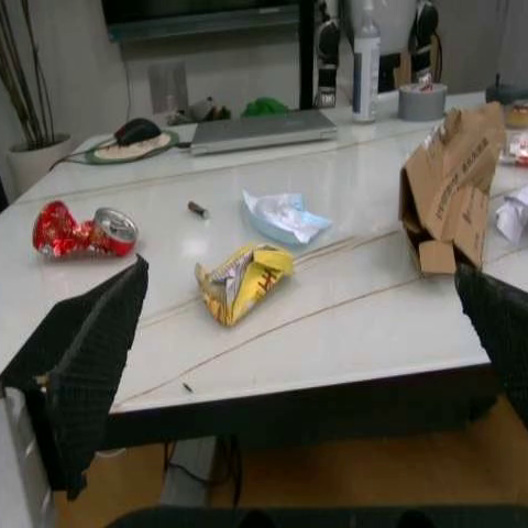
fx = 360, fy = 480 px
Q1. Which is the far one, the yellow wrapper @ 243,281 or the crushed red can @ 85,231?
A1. crushed red can

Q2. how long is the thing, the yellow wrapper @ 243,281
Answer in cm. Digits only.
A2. 9.6

